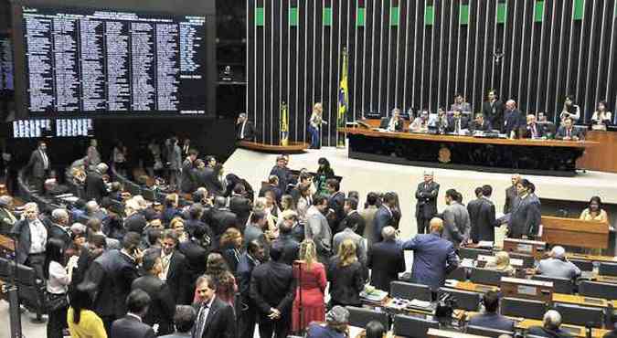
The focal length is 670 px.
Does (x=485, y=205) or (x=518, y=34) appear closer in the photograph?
(x=485, y=205)

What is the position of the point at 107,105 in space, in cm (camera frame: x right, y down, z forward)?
(-454, -144, 1502)

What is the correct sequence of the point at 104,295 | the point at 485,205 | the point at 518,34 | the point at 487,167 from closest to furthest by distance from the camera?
the point at 104,295 → the point at 485,205 → the point at 487,167 → the point at 518,34

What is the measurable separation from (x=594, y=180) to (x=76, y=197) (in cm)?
969

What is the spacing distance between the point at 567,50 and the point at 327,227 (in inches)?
467

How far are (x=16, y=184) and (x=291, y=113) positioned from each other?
7487mm

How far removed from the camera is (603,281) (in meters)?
7.47

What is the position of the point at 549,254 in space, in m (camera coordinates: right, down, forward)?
(2.86, 1.01, 7.88)

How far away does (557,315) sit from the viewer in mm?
5164

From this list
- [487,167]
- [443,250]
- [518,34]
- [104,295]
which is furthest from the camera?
[518,34]

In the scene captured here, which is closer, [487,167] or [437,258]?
[437,258]

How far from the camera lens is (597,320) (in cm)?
593

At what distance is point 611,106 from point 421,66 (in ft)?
16.0

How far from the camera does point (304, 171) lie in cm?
977

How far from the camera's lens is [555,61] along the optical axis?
17000mm

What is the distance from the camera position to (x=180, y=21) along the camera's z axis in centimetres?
1559

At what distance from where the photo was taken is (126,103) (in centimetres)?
1524

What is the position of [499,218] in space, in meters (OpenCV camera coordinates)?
(2.87, 0.75, 10.01)

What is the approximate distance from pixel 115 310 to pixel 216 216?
206 centimetres

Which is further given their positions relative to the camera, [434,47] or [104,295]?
[434,47]

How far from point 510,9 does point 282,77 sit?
20.9 ft

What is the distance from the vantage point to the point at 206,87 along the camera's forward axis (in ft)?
53.1

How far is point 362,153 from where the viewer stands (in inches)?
619
